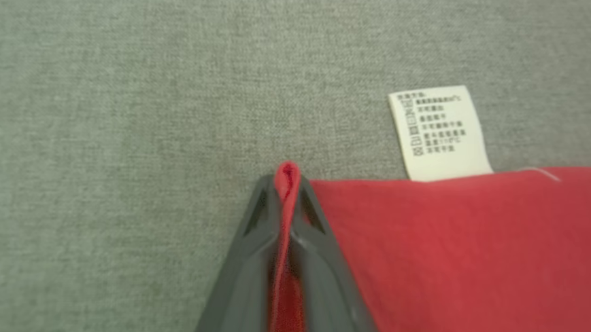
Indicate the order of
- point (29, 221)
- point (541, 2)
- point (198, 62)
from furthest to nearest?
point (541, 2), point (198, 62), point (29, 221)

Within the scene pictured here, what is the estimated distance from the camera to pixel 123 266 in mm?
80

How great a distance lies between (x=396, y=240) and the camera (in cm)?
9.0

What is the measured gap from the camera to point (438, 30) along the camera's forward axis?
120 millimetres

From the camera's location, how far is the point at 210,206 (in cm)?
8.8

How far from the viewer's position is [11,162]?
0.274ft

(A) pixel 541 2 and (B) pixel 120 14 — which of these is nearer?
(B) pixel 120 14

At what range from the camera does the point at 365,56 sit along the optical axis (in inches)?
4.38

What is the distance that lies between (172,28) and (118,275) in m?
0.077

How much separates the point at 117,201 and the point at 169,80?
0.039 metres

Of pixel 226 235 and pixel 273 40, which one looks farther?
pixel 273 40

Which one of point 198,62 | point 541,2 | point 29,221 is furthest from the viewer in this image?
point 541,2

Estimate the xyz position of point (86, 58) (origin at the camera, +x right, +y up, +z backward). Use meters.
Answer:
(-0.065, 0.034, -0.097)

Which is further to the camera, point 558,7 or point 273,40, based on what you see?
point 558,7

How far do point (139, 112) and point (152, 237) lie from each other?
0.121ft

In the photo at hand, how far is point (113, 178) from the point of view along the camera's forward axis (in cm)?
8.6

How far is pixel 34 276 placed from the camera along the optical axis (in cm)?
7.6

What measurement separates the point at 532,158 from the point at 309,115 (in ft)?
0.237

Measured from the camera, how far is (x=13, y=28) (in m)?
0.097

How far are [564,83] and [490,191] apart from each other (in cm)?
5.7

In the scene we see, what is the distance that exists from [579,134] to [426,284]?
7.9cm

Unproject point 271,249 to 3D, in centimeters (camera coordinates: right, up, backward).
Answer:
(-0.6, -1.9, -7.5)

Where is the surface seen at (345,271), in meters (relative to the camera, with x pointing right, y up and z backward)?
(0.011, -0.023, -0.072)
